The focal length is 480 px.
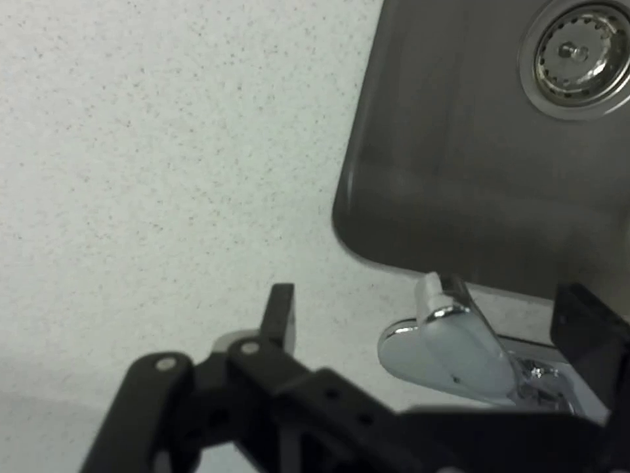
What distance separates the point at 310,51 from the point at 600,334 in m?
0.219

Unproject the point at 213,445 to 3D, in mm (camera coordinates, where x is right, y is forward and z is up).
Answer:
(-24, 117, -50)

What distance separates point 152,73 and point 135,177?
2.86 inches

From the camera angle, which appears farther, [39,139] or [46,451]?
[46,451]

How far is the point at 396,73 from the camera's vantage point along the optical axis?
42.7cm

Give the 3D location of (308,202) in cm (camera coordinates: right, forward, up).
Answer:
(-0.4, 33.0, 2.3)

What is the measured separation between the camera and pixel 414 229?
1.595 ft

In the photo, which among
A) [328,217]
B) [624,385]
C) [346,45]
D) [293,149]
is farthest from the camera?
[328,217]

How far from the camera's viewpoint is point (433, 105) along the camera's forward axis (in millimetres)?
443

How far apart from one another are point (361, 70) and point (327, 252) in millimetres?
128

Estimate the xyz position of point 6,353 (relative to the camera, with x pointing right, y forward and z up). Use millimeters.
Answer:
(-268, 426, -102)

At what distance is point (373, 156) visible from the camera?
458mm

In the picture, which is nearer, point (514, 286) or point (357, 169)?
point (514, 286)

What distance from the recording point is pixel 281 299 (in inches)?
5.59

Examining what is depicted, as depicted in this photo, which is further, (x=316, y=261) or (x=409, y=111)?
(x=409, y=111)

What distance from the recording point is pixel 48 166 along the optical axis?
33.3 cm

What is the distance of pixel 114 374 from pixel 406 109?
354 mm

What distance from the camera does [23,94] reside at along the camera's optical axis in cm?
31.0

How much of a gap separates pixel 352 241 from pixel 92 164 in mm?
191

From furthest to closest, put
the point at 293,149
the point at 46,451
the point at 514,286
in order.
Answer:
the point at 46,451 > the point at 514,286 > the point at 293,149

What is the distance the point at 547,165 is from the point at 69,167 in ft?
1.364

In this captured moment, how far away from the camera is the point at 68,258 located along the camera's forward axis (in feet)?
1.214

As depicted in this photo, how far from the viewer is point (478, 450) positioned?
0.084m
